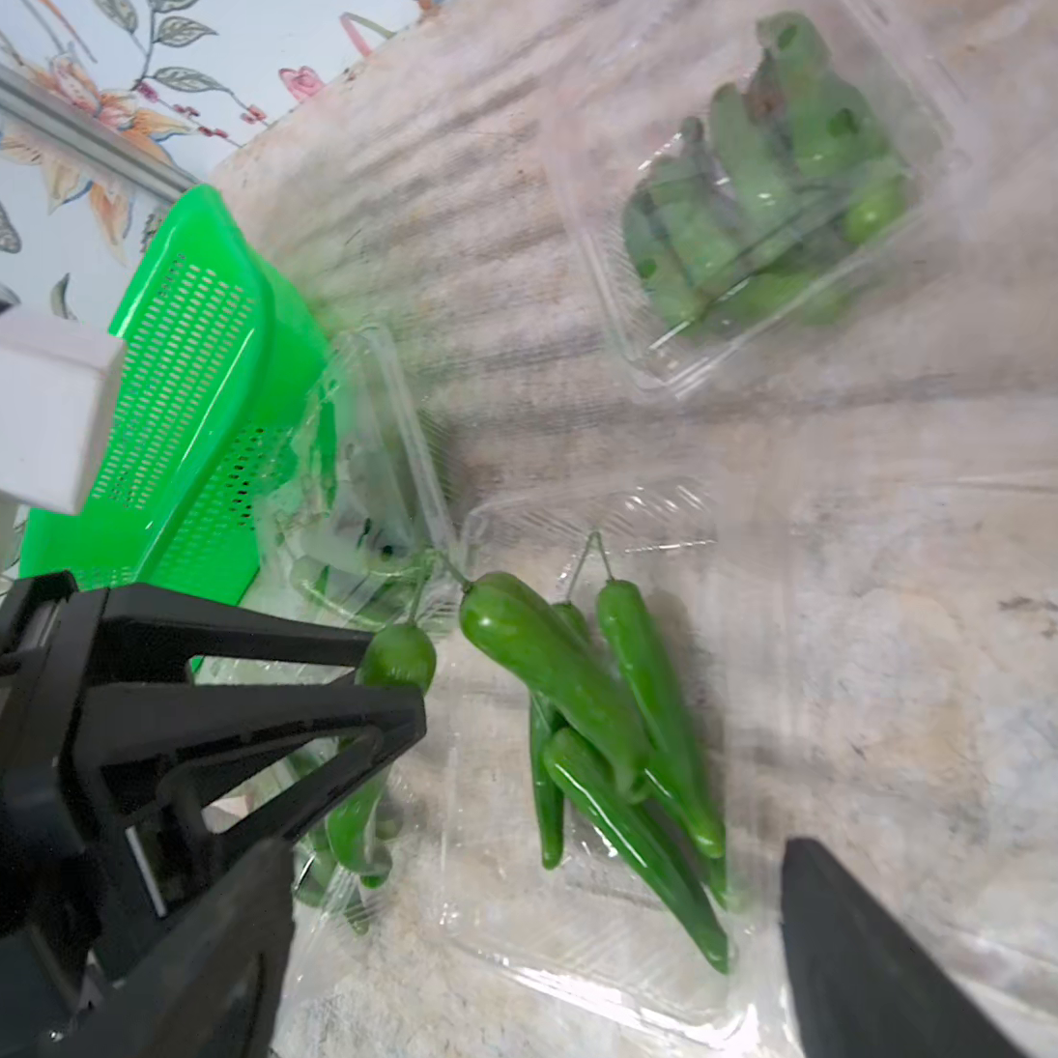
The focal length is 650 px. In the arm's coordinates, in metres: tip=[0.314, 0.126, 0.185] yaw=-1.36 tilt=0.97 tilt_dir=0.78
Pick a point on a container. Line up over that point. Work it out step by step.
Container: pixel (790, 218)
Spot straight below the gripper: (850, 805)
Gap right in the picture ≈ 0.014 m (measured parallel to the ground, though from here the point appears left of the landing spot)
Gap up in the picture ≈ 0.196 m
Picture right, in the arm's axes = (cos(yaw), sin(yaw)) = (cos(-1.36), sin(-1.36)) = (0.209, -0.978)
Picture up, in the arm's axes = (-sin(yaw), cos(yaw)) = (0.978, 0.209)
Move = gap right · picture right + gap up · picture up = 0.014 · (0.209, -0.978) + 0.196 · (0.978, 0.209) = (0.195, 0.027) m
Goal = tip + move = (0.314, 0.126) + (0.195, 0.027) = (0.509, 0.153) m
Length of the move = √(0.195² + 0.027²) = 0.197 m
Lined up before moving (within 0.02 m)? 0.197 ≥ 0.02, so no
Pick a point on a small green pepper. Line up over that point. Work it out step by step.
Small green pepper: pixel (578, 770)
Spot straight below the gripper: (850, 805)
Gap right in the picture ≈ -0.089 m
Gap up in the picture ≈ 0.009 m
Picture right, in the arm's axes = (cos(yaw), sin(yaw)) = (cos(-1.36), sin(-1.36)) = (0.209, -0.978)
Picture up, in the arm's axes = (-sin(yaw), cos(yaw)) = (0.978, 0.209)
Move = gap right · picture right + gap up · picture up = -0.089 · (0.209, -0.978) + 0.009 · (0.978, 0.209) = (-0.010, 0.089) m
Goal = tip + move = (0.314, 0.126) + (-0.010, 0.089) = (0.304, 0.215) m
Length of the move = √((-0.010)² + 0.089²) = 0.090 m
Lined up before moving (within 0.02 m)? 0.090 ≥ 0.02, so no
